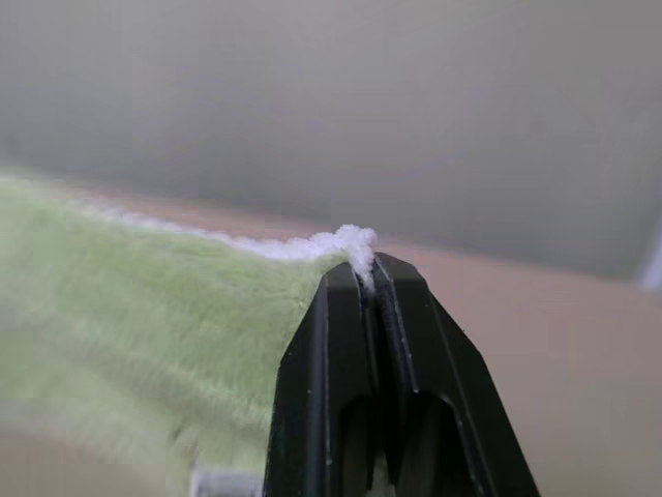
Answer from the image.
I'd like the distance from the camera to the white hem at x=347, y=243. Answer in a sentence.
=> The distance from the camera to the white hem at x=347, y=243 is 10.0 cm.
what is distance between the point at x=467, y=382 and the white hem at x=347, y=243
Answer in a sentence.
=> The segment joining the point at x=467, y=382 and the white hem at x=347, y=243 has a length of 4.7 cm.
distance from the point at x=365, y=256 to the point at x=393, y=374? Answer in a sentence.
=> A straight line from the point at x=365, y=256 to the point at x=393, y=374 would be 3.3 cm long.
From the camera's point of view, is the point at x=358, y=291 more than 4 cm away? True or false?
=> True
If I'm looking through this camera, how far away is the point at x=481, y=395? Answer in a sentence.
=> The point at x=481, y=395 sits 6.1 cm from the camera.
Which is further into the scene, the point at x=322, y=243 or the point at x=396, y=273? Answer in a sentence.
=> As for the point at x=322, y=243 and the point at x=396, y=273, the farther away is the point at x=322, y=243.
